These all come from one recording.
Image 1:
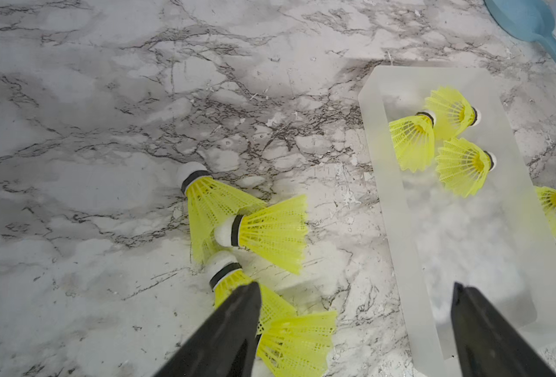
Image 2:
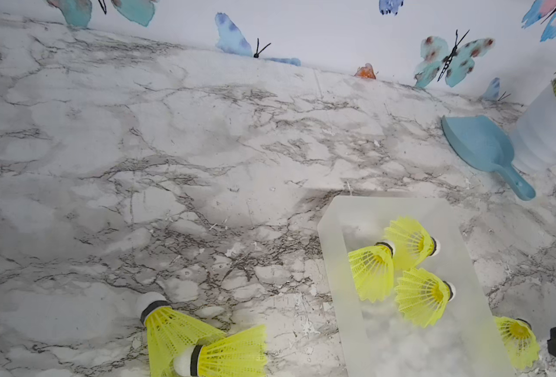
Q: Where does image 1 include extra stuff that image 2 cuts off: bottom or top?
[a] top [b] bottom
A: b
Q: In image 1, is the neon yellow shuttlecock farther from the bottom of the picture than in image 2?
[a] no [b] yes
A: b
